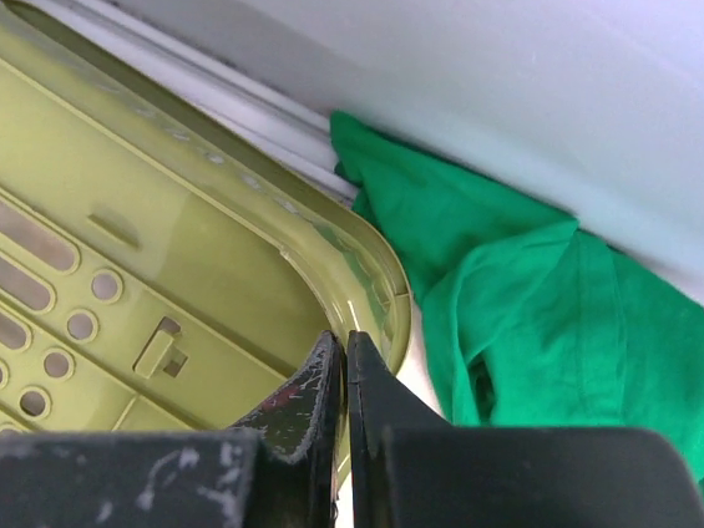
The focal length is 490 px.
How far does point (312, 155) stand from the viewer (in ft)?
1.176

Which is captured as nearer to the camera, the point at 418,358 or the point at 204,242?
the point at 204,242

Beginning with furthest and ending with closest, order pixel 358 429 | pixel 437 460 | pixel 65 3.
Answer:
1. pixel 65 3
2. pixel 358 429
3. pixel 437 460

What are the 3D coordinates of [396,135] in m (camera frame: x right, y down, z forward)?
(0.030, -0.085, 0.324)

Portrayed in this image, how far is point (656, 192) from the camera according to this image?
0.720 feet

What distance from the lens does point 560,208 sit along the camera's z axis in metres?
0.305

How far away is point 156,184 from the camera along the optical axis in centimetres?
15.9

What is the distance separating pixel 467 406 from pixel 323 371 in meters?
0.192

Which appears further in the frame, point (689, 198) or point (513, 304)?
point (513, 304)

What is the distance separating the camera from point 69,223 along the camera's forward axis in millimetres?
166

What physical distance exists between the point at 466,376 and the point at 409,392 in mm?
184

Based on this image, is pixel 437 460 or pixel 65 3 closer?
pixel 437 460

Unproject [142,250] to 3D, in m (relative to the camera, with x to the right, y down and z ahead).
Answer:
(-0.070, -0.004, 0.165)

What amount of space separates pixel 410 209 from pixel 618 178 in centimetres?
11.8

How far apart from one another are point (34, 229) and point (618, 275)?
313 millimetres

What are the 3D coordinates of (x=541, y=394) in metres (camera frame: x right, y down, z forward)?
(0.112, 0.077, 0.284)

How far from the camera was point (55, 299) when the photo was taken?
17.0cm

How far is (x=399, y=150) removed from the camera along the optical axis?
310mm

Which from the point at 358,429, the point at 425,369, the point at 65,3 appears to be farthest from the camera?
the point at 65,3

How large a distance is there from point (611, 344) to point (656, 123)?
163 millimetres

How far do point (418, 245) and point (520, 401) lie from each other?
110 millimetres

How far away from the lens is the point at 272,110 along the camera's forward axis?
360 millimetres

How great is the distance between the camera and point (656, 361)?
0.288 metres
